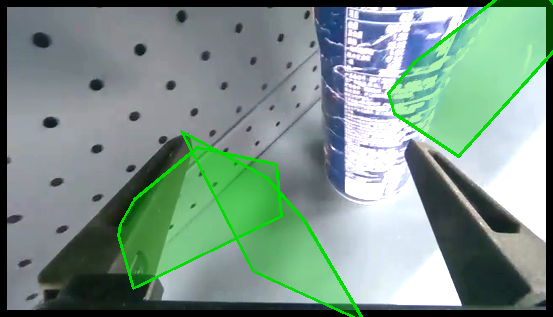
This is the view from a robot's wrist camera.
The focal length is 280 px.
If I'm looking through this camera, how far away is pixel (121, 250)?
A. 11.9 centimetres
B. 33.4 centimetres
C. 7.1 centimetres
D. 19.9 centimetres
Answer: C
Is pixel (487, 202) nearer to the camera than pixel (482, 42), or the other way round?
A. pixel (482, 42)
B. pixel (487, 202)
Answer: B
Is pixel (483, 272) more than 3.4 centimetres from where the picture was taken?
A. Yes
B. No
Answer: A
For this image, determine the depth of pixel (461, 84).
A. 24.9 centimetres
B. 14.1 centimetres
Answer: A
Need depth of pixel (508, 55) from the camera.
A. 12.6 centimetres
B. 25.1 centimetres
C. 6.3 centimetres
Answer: B
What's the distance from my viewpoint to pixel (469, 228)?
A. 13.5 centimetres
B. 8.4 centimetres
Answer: B
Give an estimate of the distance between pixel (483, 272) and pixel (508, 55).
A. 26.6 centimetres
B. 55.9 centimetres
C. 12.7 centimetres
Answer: A
